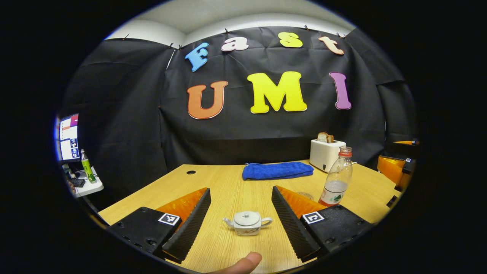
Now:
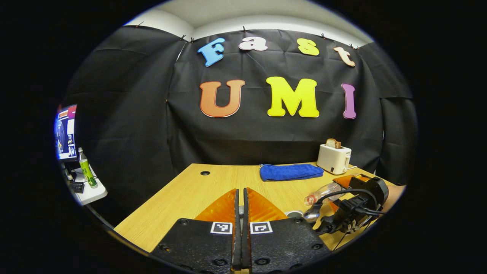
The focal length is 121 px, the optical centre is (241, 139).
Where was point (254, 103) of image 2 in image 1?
[237, 102]
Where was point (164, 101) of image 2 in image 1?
[157, 107]
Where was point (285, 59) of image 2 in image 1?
[266, 55]
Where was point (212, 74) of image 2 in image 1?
[197, 78]
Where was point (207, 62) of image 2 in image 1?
[193, 67]
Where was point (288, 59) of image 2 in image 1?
[270, 54]
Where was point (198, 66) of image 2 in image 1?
[186, 71]
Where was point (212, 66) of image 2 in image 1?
[198, 71]
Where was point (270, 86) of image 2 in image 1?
[251, 84]
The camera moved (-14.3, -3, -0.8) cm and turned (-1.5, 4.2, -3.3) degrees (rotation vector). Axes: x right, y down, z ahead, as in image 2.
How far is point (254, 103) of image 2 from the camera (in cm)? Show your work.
Match in image 1: (237, 102)
Lens distortion: too large to triangulate
Depth ≈ 71.2 cm
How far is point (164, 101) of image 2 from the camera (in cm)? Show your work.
Match in image 1: (157, 107)
Lens distortion: too large to triangulate
Depth ≈ 68.5 cm
